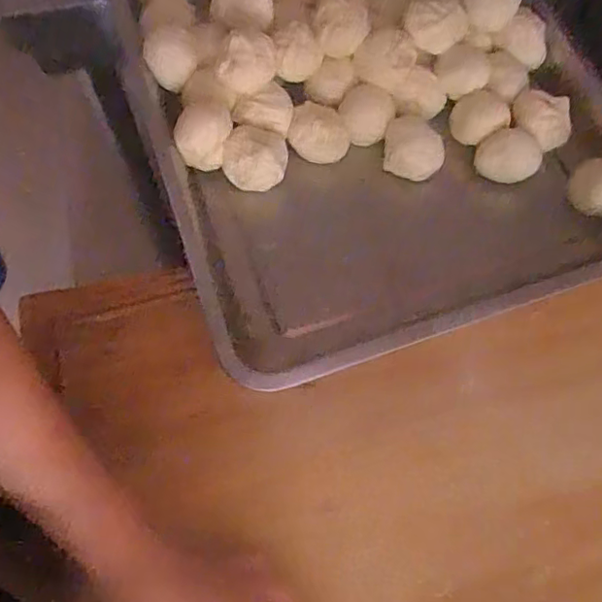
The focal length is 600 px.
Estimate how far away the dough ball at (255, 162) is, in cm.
52.6
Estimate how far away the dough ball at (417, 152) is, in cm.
54.6
